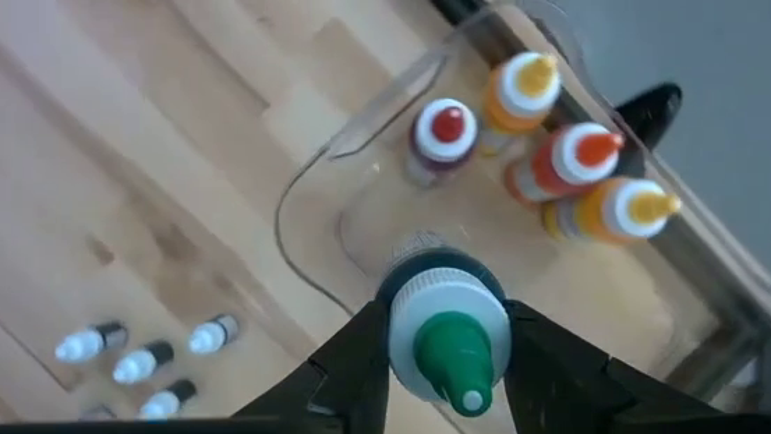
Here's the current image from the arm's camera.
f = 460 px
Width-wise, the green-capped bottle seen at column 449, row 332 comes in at 1.3 in.
